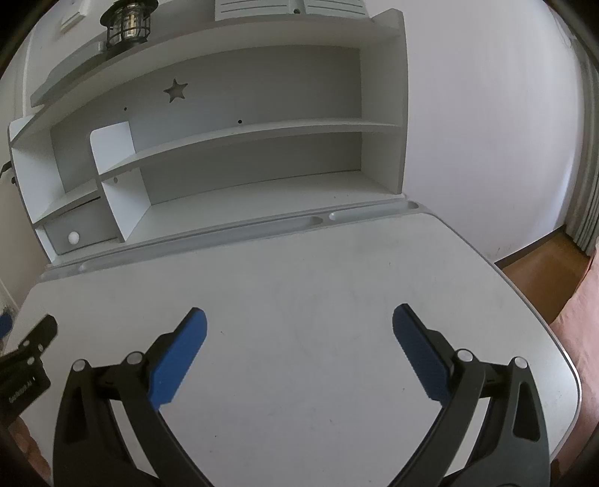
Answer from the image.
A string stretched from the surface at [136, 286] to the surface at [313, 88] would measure 44.8 cm.
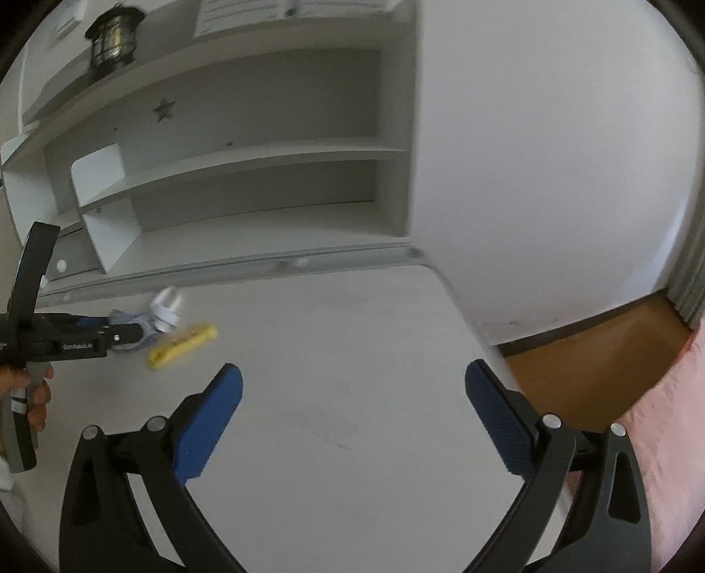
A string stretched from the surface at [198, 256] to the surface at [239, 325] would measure 18.0 cm.
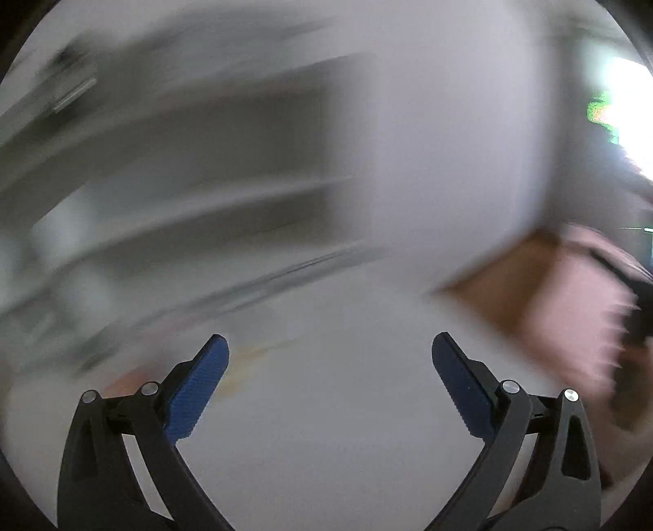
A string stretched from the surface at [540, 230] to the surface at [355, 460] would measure 320.7 cm.
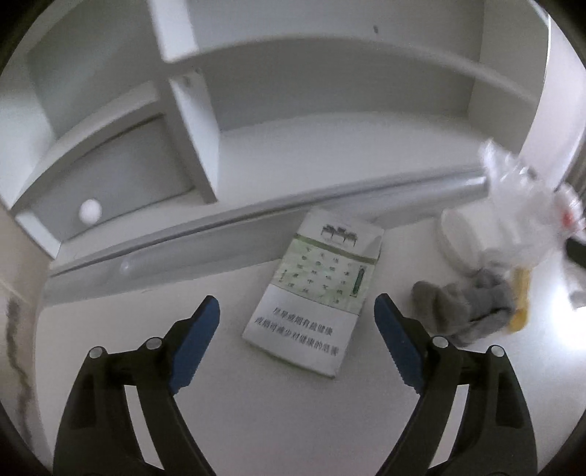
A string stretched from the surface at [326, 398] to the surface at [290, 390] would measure 2.0 cm.
